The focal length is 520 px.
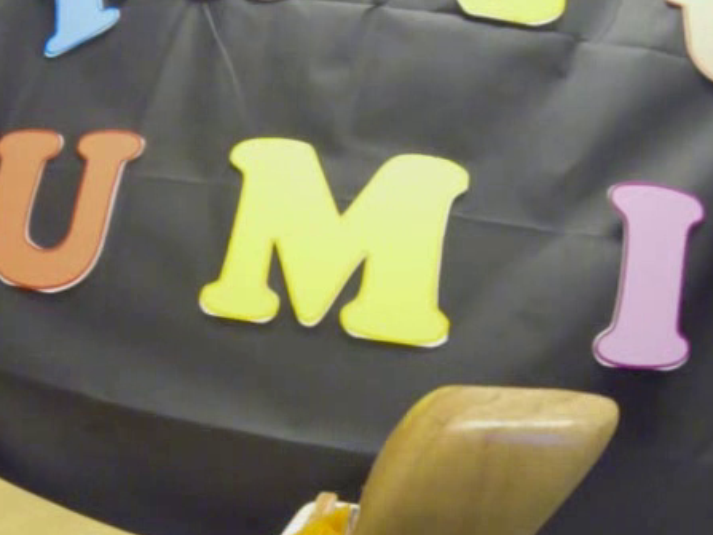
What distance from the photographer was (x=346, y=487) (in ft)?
2.21

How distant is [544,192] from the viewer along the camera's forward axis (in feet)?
2.38

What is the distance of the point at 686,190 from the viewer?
67.6 cm

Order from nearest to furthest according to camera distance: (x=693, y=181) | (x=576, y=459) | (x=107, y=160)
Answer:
(x=576, y=459)
(x=693, y=181)
(x=107, y=160)

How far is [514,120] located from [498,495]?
2.577 feet

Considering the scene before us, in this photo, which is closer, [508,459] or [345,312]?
[508,459]

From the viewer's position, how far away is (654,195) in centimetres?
68.4

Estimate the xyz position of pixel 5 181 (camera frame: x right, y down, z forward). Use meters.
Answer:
(-0.630, -0.190, 0.753)

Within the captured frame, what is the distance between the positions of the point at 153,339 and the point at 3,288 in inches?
12.38

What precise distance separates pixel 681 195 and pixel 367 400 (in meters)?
0.60

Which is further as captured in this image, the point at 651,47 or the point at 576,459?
the point at 651,47

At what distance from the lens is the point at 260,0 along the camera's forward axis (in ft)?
2.58

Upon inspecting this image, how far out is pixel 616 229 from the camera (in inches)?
27.16

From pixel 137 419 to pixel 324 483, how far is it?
30.0 centimetres

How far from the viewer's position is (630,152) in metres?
0.71

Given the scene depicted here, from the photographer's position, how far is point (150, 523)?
678 mm

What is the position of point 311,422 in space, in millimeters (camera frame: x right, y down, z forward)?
(-65, 245, 690)

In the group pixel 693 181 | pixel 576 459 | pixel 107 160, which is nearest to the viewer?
pixel 576 459

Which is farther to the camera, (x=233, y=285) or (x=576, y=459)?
(x=233, y=285)

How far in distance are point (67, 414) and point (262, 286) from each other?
15.73 inches

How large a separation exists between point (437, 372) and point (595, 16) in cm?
76.5

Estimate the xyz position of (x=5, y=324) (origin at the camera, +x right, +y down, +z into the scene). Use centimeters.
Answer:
(-59.7, 9.4, 71.8)

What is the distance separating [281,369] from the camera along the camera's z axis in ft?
2.32
